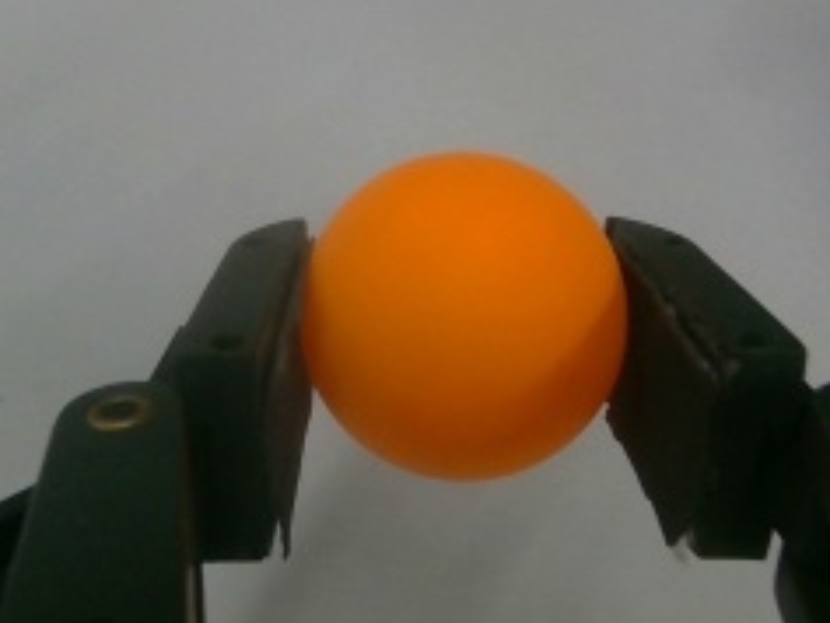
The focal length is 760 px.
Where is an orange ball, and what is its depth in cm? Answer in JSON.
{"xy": [467, 302], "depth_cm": 6.9}
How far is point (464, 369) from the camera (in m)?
0.069
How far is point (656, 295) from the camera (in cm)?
7.5
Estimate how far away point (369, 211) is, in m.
0.076
